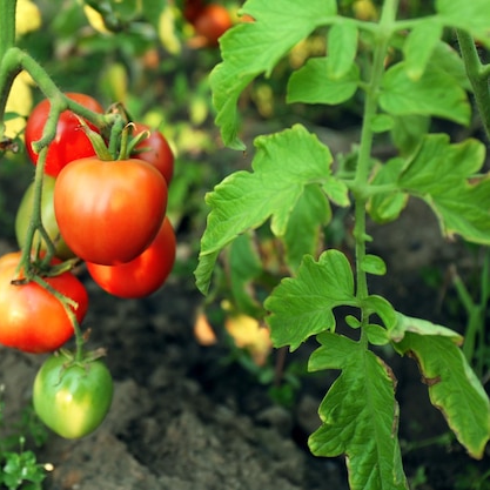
> How much is the distance from the green unripe tomato at x=72, y=395 to the tomato calyx at x=80, y=356? (in metres) Just the number.
0.027
> I want to know how far the ripe red tomato at x=109, y=208 is from the camera. (in metres) Just the number.
0.722
> What is the direct line distance between the tomato cluster at x=92, y=236 and the green leaf at x=264, y=192? (in metres) Just the number.
0.116
> How far does the camera sit from the tomato cluster? (in metres) Just the number.
0.733
> Which is at a greater distance from the camera, the green leaf at x=264, y=192 or the green unripe tomato at x=72, y=395?
green unripe tomato
